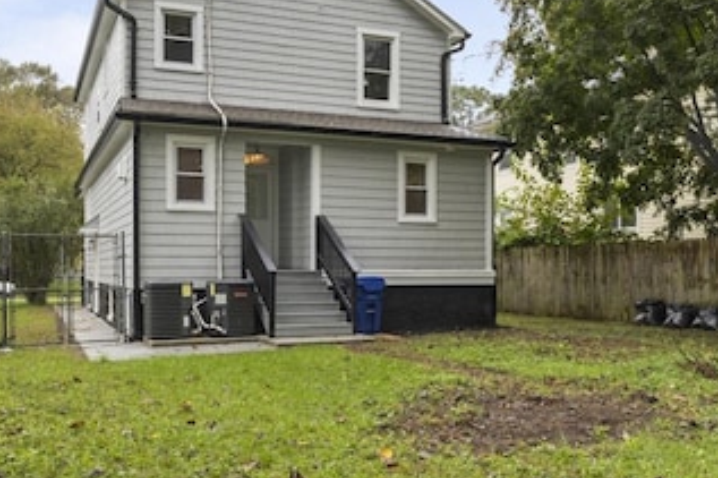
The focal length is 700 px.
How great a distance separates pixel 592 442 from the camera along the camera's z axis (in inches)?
200

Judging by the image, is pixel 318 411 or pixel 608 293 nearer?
pixel 318 411

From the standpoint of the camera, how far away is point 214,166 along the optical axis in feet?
39.5

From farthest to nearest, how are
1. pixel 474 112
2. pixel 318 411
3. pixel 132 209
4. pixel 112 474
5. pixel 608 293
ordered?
pixel 474 112, pixel 608 293, pixel 132 209, pixel 318 411, pixel 112 474

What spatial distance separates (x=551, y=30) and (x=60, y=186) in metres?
21.7

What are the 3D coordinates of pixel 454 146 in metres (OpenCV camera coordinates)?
(1.78, -1.78, 13.97)

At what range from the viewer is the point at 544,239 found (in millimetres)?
18748

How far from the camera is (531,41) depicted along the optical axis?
15.0m

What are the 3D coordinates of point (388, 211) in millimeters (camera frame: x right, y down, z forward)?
(508, -502, 13511)

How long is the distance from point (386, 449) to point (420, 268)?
29.6 ft

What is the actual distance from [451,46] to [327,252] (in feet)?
18.2

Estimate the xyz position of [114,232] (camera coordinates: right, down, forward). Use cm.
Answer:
(-487, -13, 1343)

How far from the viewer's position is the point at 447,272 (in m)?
13.8

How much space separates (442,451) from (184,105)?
9.05 meters

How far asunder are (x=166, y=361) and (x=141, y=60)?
5.97m

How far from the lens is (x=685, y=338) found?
12.1 meters

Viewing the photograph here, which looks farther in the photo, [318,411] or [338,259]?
[338,259]

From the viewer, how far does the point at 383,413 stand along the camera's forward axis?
588cm

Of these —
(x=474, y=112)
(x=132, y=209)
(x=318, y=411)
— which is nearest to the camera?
(x=318, y=411)

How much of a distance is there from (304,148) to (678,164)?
26.2ft

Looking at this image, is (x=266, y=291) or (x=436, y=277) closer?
(x=266, y=291)

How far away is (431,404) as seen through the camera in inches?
247

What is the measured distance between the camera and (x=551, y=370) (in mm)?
8372
